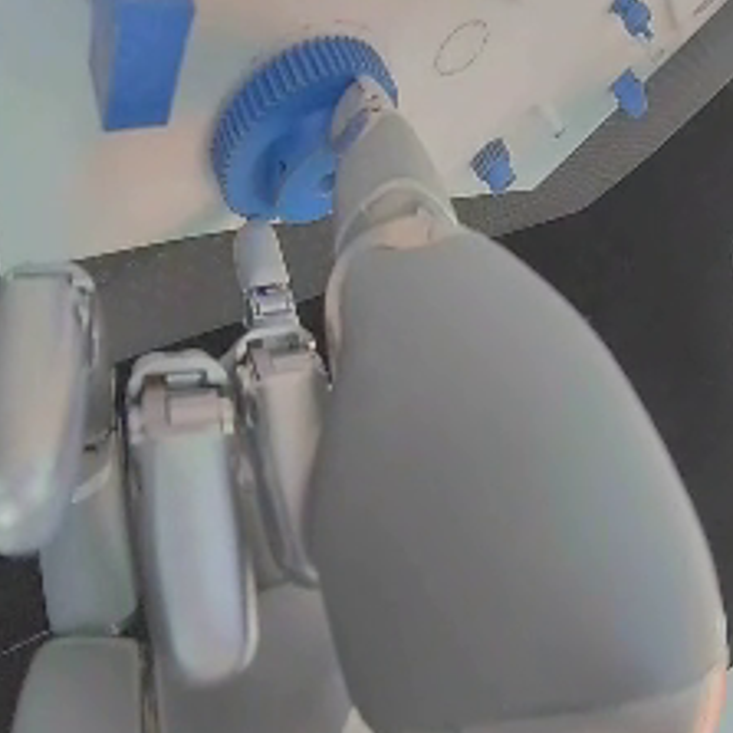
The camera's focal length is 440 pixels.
i need the depth for the point at [221, 172]
Give it in cm. Reply in plain English. Looks like 11.6 cm.
Please compute the straight-line distance between the blue block located at [136, 18] and the point at [445, 60]. Give it in cm. Reply in plain English. About 12.3 cm.
How much distance separates the camera from the blue block located at [136, 18] (cm)? Reply in plain English. 4.8 cm, roughly.
How far away from the viewer does the point at [261, 162] sit (cm)? Reply in plain English. 11.8 cm from the camera.
Which is the closer of the two, the point at [34, 100] or the point at [491, 8]? Reply in plain English. Closer: the point at [34, 100]
What is the Euclidean distance between the point at [261, 162] and the point at [491, 8] (cm)? Reply in plain English. That's roughly 9.0 cm.
